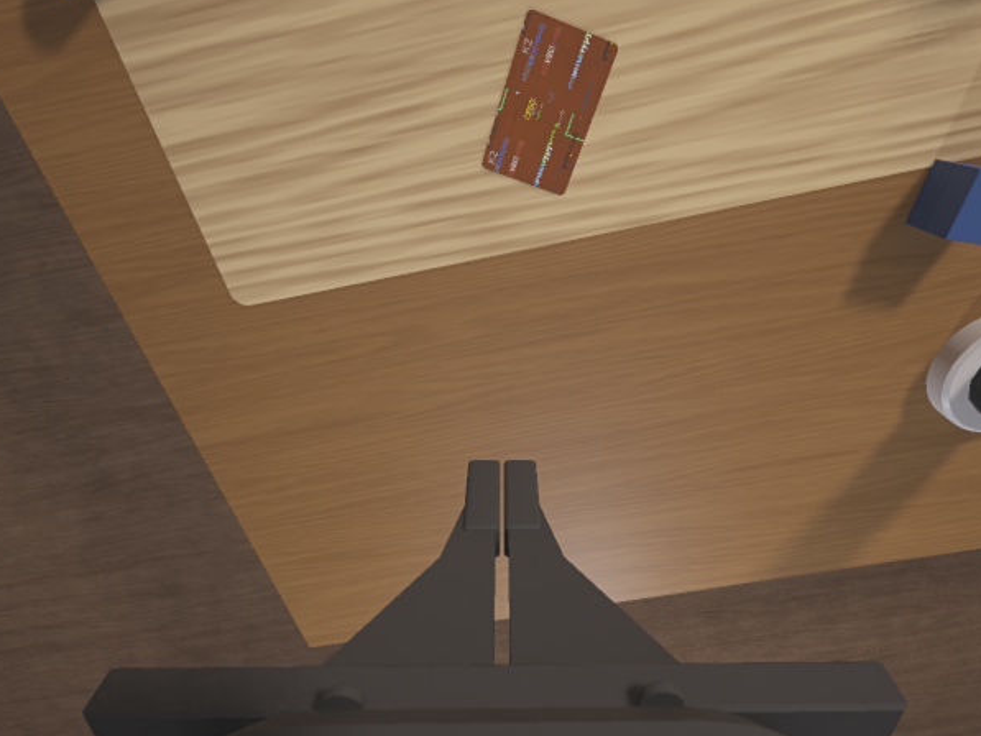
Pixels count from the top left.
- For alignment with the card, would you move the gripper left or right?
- Right, judging by the image.
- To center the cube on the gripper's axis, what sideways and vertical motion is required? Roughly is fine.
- Roughly 0.27m right and 0.01m up.
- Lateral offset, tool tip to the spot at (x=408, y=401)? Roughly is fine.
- For the spot at (x=408, y=401): 0.07m left.
